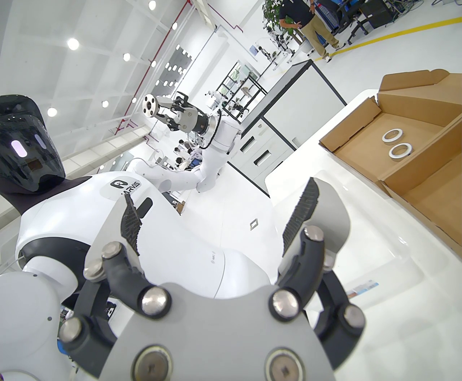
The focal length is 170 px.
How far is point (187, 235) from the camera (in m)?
0.47
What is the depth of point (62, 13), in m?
2.61
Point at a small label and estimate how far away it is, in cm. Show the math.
Location: (122, 185)
Opposite edges: (102, 196), (136, 179)
Apparent span = √((136 - 102)² + (196 - 179)²) = 38 px
True span ≈ 8.4 cm
Depth = focal length × true span / apparent span = 170 × 8.4 / 38 = 37.6 cm
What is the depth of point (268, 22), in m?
4.08
